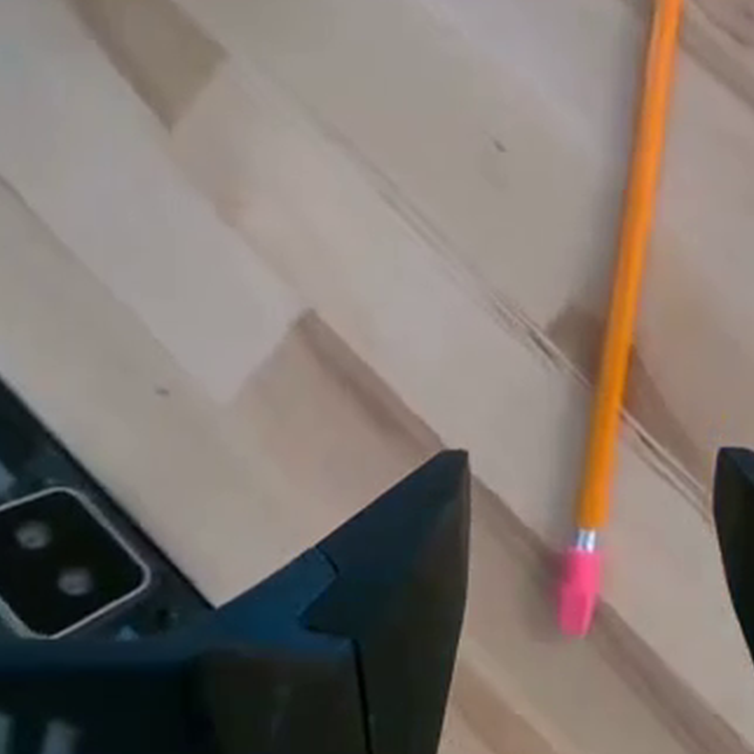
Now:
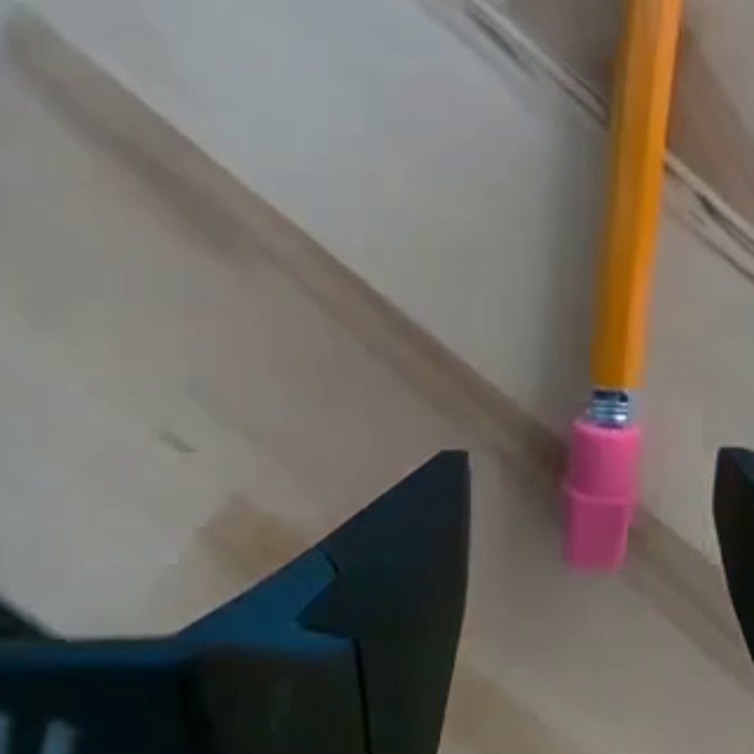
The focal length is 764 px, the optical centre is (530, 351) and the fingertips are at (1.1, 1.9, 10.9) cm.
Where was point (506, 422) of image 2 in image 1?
[530, 543]
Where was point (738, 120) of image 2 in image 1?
[659, 395]
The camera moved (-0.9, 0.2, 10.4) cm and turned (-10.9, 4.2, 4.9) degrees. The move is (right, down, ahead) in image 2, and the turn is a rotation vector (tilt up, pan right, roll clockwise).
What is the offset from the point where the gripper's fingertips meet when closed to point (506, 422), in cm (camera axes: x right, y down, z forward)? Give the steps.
Match in image 1: (530, 543)
Lens distortion: small
Corrected for the turn = (530, 543) rotated by (10.9, -4.2, -4.9) degrees = (484, 396)
Parallax in y = 396 - 422 = -26 px
Pixels from centre = 396 - 351 = 45 px
Depth = (focal length * move down - pixels from centre * move ahead) / parallax = (764 * 0.2 - 45 * 10.4) / (-26) = (152.8 - 468) / (-26) = -315.2 / (-26) = 12.1 cm
Right of the camera = (x - centre x) * depth / focal length = (506 - 530) * 12.1 / 764 = -0.4 cm
Down from the camera = (y - centre y) * depth / focal length = (422 - 351) * 12.1 / 764 = 1.1 cm
From the fingertips = (right, down, depth) - fingertips = (-0.4, 1.1, 12.1) - (1.1, 1.9, 10.9) = (-1.5, -0.8, 1.2) cm
Between the fingers? maybe
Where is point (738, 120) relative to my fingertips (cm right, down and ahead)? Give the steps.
Match in image 1: (659, 395)
Lens distortion: small
Corrected for the turn = (659, 395) rotated by (10.9, -4.2, -4.9) degrees = (600, 241)
Parallax in x = 600 - 738 = -138 px
Pixels from centre = 600 - 530 = 70 px
Depth = (focal length * move right - pixels from centre * move ahead) / parallax = (764 * (-0.9) - 70 * 10.4) / (-138) = (-687.6 - 728) / (-138) = -1415.6 / (-138) = 10.3 cm
Right of the camera = (x - centre x) * depth / focal length = (738 - 530) * 10.3 / 764 = 2.8 cm
Down from the camera = (y - centre y) * depth / focal length = (120 - 351) * 10.3 / 764 = -3.1 cm
From the fingertips = (right, down, depth) - fingertips = (2.8, -3.1, 10.3) - (1.1, 1.9, 10.9) = (1.7, -5.0, -0.6) cm
Between the fingers? no
